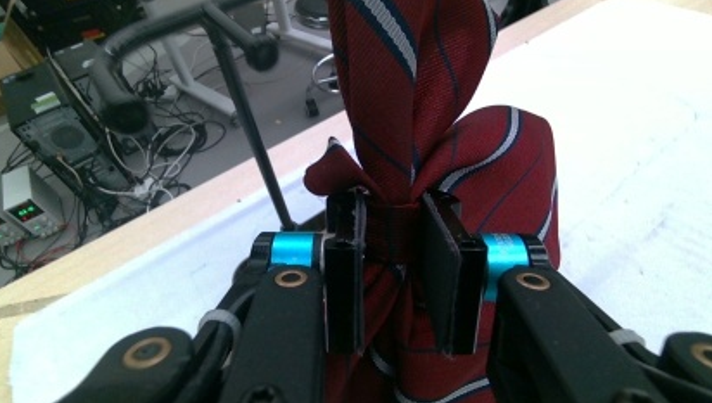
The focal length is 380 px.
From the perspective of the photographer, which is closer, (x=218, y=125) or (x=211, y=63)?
(x=218, y=125)

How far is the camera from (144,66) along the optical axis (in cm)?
183.9

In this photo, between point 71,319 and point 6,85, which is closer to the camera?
point 71,319

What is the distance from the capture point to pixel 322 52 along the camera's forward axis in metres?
1.822

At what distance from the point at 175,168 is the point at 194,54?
36.32 inches

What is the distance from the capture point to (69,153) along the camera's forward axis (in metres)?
1.157

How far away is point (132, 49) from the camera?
0.468ft

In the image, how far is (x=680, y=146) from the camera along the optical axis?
0.327m

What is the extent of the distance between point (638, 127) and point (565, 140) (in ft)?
0.232

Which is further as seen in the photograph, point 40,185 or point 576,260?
point 40,185

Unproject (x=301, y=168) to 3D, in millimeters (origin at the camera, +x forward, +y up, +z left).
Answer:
(364, 32, 53)

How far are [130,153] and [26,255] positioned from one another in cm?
47.5

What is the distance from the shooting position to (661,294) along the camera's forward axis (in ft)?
0.800

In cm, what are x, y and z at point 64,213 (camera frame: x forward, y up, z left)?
(129.4, -4.2, 101.7)

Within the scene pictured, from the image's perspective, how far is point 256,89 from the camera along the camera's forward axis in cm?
170.1

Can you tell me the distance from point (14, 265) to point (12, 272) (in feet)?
0.082

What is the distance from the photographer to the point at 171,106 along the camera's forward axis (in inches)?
65.01
